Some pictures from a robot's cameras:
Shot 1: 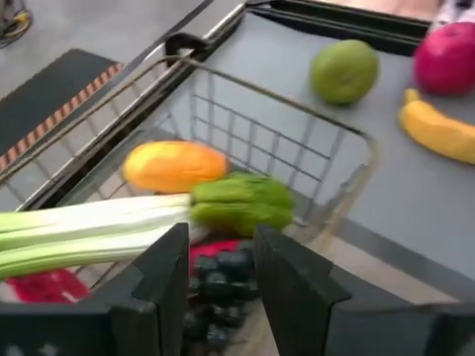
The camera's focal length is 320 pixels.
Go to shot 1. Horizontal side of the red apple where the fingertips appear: left
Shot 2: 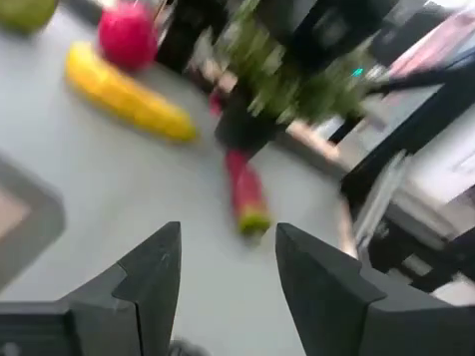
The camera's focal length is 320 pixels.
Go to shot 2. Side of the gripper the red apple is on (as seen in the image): left
